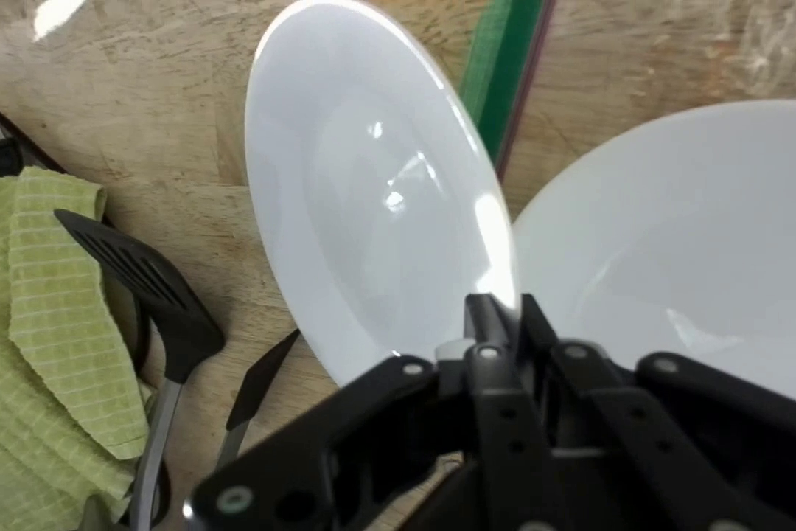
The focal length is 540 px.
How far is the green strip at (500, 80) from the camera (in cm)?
21.0
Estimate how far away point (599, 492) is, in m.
0.087
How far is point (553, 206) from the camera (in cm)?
17.5
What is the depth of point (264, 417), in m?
0.312
